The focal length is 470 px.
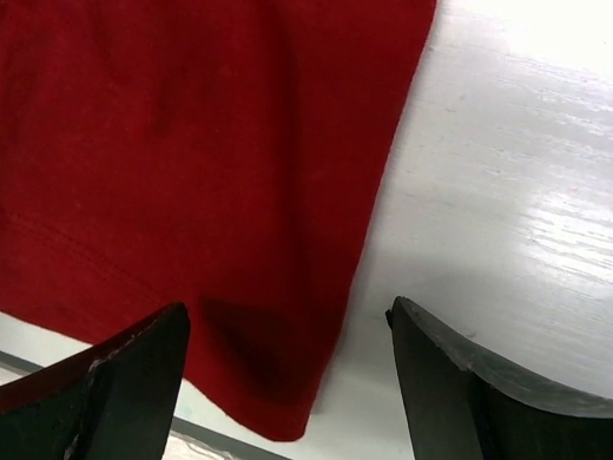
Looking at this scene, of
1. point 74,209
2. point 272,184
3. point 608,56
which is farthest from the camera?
point 74,209

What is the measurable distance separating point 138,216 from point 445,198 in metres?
0.102

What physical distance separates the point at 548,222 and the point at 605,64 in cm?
4.1

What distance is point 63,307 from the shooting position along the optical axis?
183 mm

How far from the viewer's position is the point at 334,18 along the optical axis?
0.414 ft

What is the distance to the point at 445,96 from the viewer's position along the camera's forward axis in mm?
126

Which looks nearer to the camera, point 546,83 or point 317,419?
point 546,83

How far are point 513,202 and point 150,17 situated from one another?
117mm

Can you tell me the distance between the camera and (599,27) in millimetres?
112

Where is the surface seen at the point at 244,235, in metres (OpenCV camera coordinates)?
(-0.020, 0.002, 0.151)

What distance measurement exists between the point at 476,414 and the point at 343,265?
0.248 ft

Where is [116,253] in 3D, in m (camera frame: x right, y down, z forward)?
(-0.069, 0.008, 0.168)

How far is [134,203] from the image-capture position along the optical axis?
0.160 meters

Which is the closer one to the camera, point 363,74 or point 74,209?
point 363,74

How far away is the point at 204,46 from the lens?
137 mm

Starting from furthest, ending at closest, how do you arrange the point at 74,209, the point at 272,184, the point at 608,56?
the point at 74,209, the point at 272,184, the point at 608,56

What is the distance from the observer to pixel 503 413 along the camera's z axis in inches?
2.57

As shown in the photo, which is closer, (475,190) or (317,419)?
(475,190)

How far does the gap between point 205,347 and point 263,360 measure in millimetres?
21

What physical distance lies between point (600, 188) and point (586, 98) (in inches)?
0.93

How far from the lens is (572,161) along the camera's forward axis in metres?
0.122

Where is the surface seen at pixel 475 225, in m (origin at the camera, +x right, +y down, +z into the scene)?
(0.049, -0.001, 0.134)

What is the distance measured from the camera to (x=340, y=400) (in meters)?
0.168
